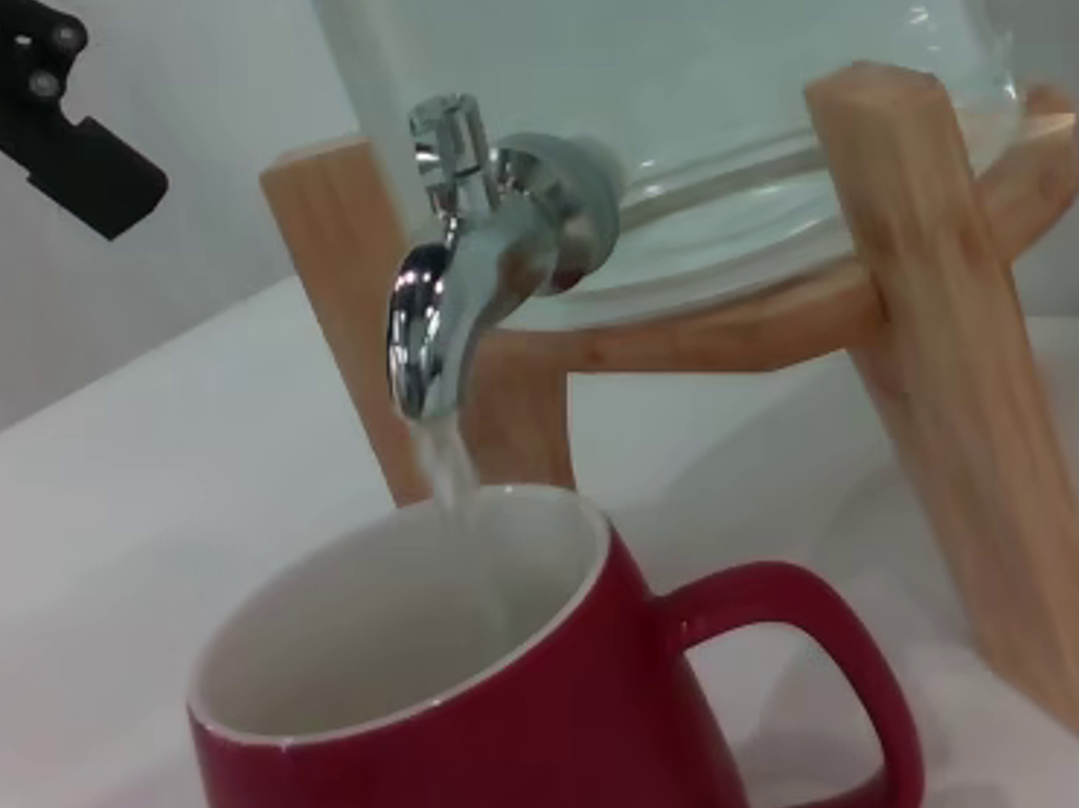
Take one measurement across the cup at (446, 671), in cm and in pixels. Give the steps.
Actual size ≈ 12.5 cm
Endpoints: (196, 671), (888, 671)
Size in pixels = 888 - 196 = 692 px
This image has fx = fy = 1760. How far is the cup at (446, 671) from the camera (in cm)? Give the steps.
Distance = focal length * actual size / size in pixels = 1760 * 12.5 / 692 = 31.8 cm
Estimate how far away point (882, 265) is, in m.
0.344
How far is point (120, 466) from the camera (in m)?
0.720
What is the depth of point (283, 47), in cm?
80.8
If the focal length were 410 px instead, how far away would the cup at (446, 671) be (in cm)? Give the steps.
Distance = focal length * actual size / size in pixels = 410 * 12.5 / 692 = 7.4 cm
